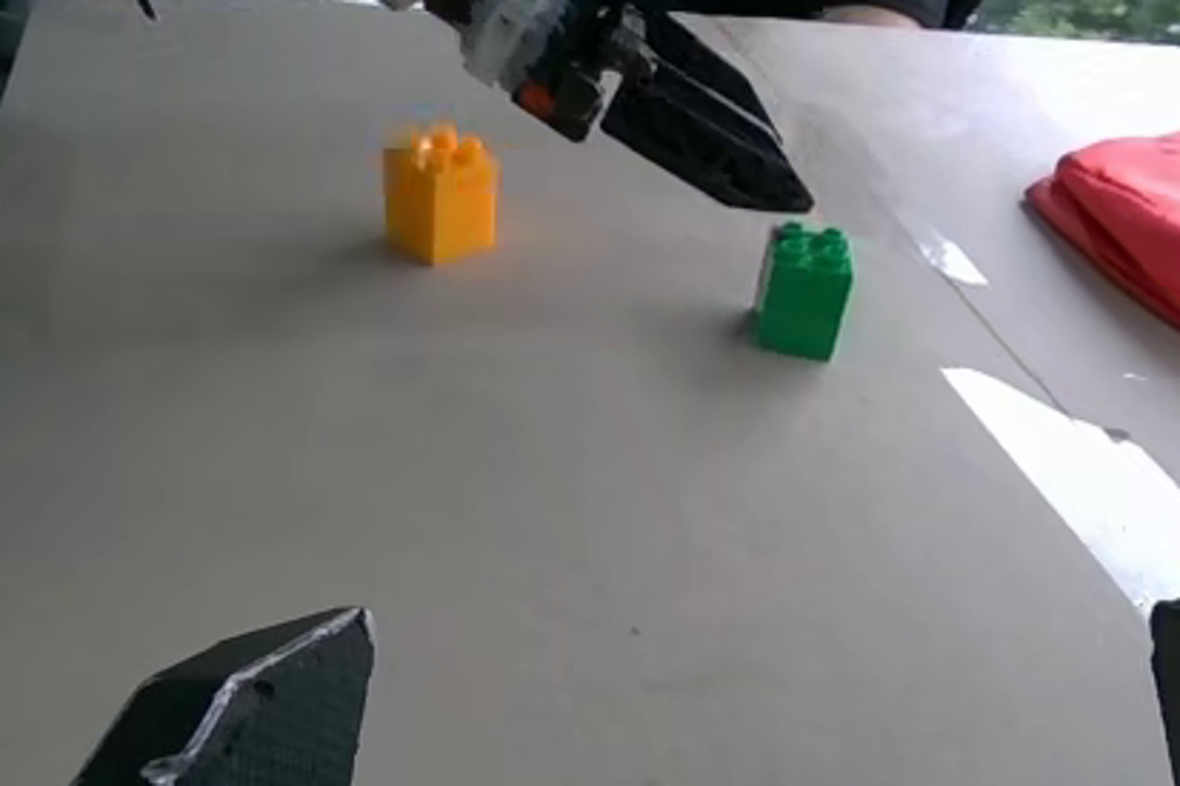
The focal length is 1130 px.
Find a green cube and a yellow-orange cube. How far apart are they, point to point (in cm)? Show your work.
Green cube: at (804, 292), depth ≈ 40.0 cm
Yellow-orange cube: at (441, 178), depth ≈ 41.5 cm
Offset in the image plane ≈ 14.0 cm
Depth offset = 41.5 - 40.0 = 1.5 cm
Distance = √(offset in the image plane² + depth offset²) = √(14.0² + 1.5²) = 14.1 cm
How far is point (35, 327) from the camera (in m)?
0.367
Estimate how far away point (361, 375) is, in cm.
37.0
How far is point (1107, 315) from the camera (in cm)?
47.4
